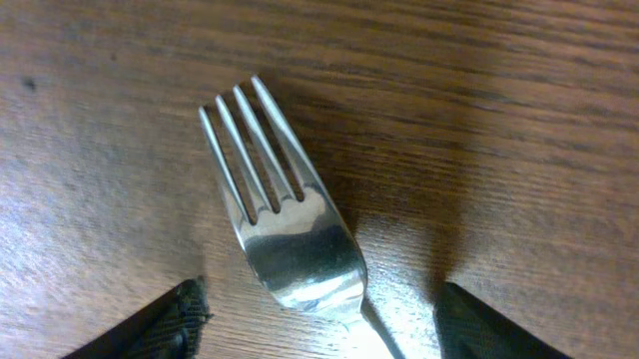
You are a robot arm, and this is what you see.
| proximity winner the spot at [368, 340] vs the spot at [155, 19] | the spot at [155, 19] |
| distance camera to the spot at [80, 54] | 0.086m |
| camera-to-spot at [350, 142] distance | 0.089m |
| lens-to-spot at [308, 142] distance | 0.089m |
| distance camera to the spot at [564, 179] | 0.089m |
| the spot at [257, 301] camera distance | 0.103m |
